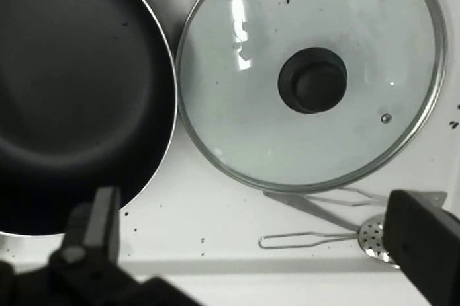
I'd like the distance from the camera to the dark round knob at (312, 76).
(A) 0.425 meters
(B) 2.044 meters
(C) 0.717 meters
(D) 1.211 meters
(A)
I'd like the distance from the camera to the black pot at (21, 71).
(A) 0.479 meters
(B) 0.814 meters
(A)
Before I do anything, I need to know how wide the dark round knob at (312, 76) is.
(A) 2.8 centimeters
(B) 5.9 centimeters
(B)
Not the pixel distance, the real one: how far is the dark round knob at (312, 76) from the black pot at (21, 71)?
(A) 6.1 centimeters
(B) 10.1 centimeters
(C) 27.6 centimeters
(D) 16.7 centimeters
(C)
